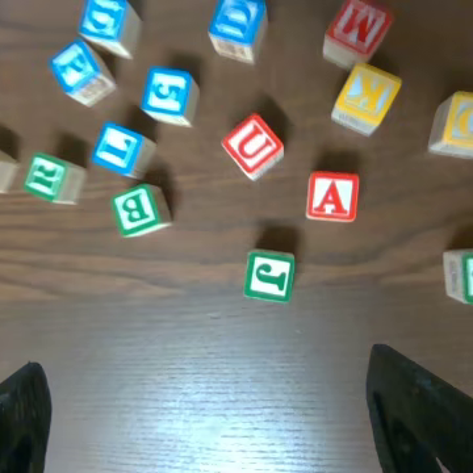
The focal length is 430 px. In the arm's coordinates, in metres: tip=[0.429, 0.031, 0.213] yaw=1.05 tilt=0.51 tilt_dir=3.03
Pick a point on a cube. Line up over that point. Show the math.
Cube: at (271, 267)
Going straight down, the gripper lands at: (258, 297)
Error right in the image ≈ 0.008 m
Error up in the image ≈ 0.020 m
Image right, in the arm's axes = (cos(yaw), sin(yaw)) = (cos(1.05), sin(1.05)) = (0.498, 0.867)
Image up, in the arm's axes = (-sin(yaw), cos(yaw)) = (-0.867, 0.498)
Move = error right × image right + error up × image up = 0.008 × (0.498, 0.867) + 0.020 × (-0.867, 0.498) = (-0.013, 0.017) m
Target = tip + move = (0.429, 0.031) + (-0.013, 0.017) = (0.416, 0.048) m
Length of the move = √((-0.013)² + 0.017²) = 0.021 m
Lined up to begin with (within 0.02 m)? 0.021 ≥ 0.02, so no
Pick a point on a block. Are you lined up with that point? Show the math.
Block: at (469, 120)
Going straight down, the gripper lands at: (258, 297)
Error right in the image ≈ 0.125 m
Error up in the image ≈ 0.110 m
Image right, in the arm's axes = (cos(yaw), sin(yaw)) = (cos(1.05), sin(1.05)) = (0.498, 0.867)
Image up, in the arm's axes = (-sin(yaw), cos(yaw)) = (-0.867, 0.498)
Move = error right × image right + error up × image up = 0.125 × (0.498, 0.867) + 0.110 × (-0.867, 0.498) = (-0.033, 0.163) m
Target = tip + move = (0.429, 0.031) + (-0.033, 0.163) = (0.396, 0.194) m
Length of the move = √((-0.033)² + 0.163²) = 0.166 m
Lined up (within 0.02 m)? 0.166 ≥ 0.02, so no
